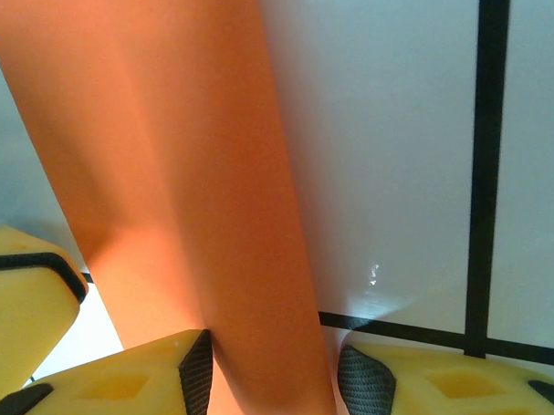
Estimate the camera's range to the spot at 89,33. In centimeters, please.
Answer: That's 7 centimeters.
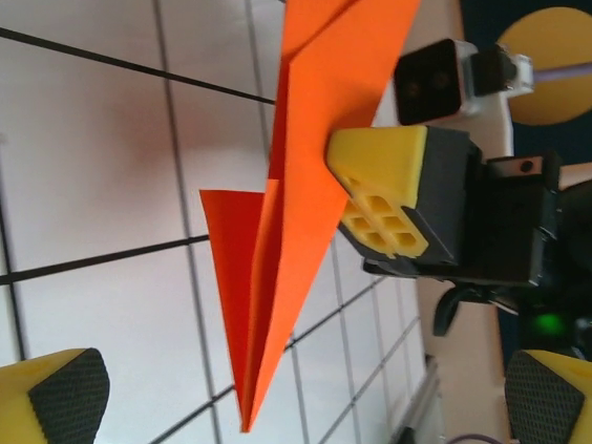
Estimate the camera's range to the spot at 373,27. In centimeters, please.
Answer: That's 17 centimeters.
